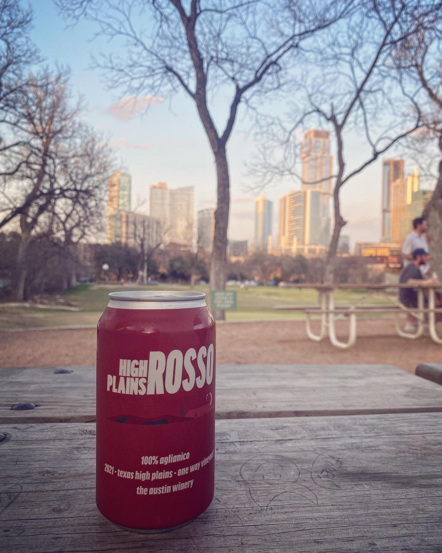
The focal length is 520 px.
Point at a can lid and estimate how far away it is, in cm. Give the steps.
Location: (156, 295)
Opposite edges: (109, 295), (205, 296)
Size in the image = sqrt((205 - 109)^2 + (296 - 295)^2) = 96 px
Real size: about 5.2 cm
Depth = focal length * real size / size in the image = 520 * 5.2 / 96 = 28.2 cm
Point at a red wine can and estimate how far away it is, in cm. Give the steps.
Location: (156, 409)
Opposite edges: (151, 531), (157, 292)
Size in the image = sqrt((157 - 151)^2 + (531 - 292)^2) = 239 px
Real size: about 12.7 cm
Depth = focal length * real size / size in the image = 520 * 12.7 / 239 = 27.6 cm
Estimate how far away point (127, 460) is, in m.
0.274
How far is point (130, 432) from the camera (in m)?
0.274
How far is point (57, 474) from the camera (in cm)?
28.3
